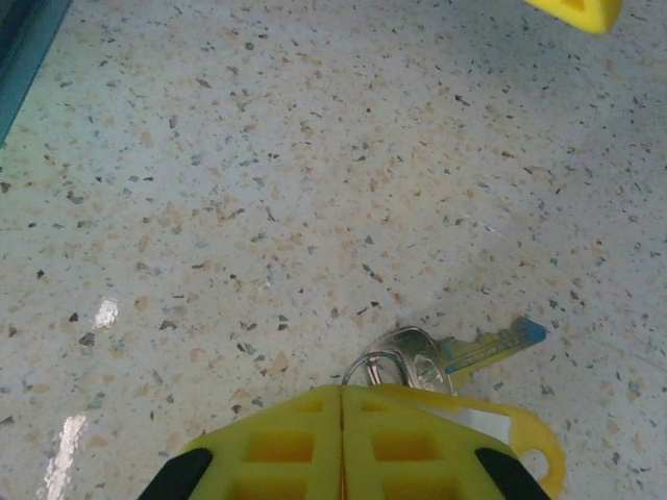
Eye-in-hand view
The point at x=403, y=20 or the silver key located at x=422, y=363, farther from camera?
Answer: The point at x=403, y=20.
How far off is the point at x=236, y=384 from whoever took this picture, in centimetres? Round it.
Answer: 10 centimeters.
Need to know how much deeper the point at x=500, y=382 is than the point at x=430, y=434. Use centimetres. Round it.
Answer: 4 centimeters.
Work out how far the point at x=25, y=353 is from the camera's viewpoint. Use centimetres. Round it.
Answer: 9 centimeters.
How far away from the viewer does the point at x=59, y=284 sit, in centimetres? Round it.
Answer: 10 centimeters.
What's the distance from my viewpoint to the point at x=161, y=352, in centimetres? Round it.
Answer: 10 centimeters.
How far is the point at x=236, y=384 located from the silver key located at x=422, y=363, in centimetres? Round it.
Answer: 5 centimeters.
